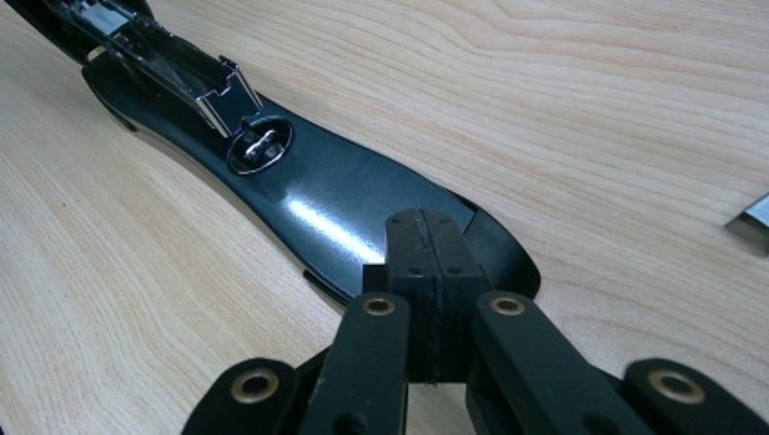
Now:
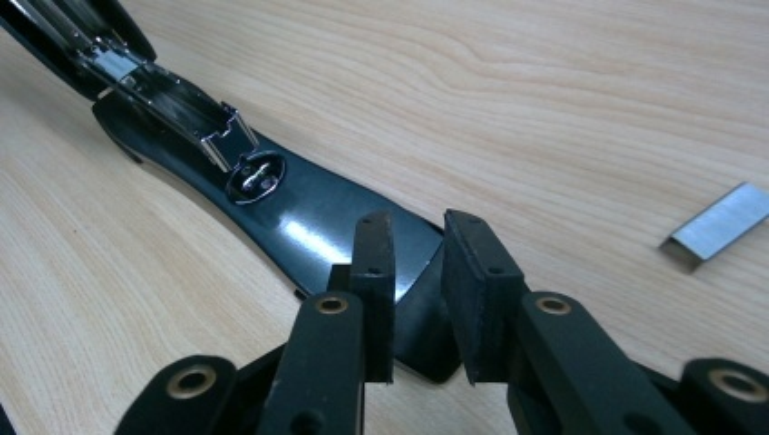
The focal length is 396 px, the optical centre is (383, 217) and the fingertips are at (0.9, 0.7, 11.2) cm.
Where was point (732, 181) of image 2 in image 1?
out of view
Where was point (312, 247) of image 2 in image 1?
[324, 222]
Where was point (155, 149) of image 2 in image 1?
[150, 115]
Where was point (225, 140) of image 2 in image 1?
[224, 100]
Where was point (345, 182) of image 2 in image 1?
[360, 149]
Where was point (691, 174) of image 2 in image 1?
[762, 143]
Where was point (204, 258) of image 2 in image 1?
[202, 234]
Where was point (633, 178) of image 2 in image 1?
[692, 147]
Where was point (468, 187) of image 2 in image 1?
[499, 157]
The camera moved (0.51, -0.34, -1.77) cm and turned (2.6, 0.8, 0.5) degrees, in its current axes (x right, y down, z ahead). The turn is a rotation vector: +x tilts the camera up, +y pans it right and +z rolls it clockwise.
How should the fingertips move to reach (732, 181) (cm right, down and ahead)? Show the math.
In image 1: out of view, so can't triangulate
Depth by eye ~ 14.4 cm
Right of the camera ~ 12.9 cm
Down from the camera ~ -1.3 cm
From the fingertips = (right, down, depth) - fingertips = (12.9, -1.3, 14.4) - (0.9, 0.7, 11.2) = (12.0, -2.0, 3.2) cm
Between the fingers? no
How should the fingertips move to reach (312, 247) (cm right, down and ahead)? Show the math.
In image 1: (324, 222)
Lens distortion: small
Without the rotation = (324, 222) rotated by (-2.6, -0.8, -0.5) degrees = (318, 241)
Shift in x = 318 - 312 = 6 px, too small to triangulate
Depth by eye ~ 14.6 cm
Right of the camera = (x - centre x) * depth / focal length = (312 - 383) * 14.6 / 396 = -2.6 cm
Down from the camera = (y - centre y) * depth / focal length = (247 - 217) * 14.6 / 396 = 1.1 cm
From the fingertips = (right, down, depth) - fingertips = (-2.6, 1.1, 14.6) - (0.9, 0.7, 11.2) = (-3.5, 0.4, 3.4) cm
Between the fingers? no
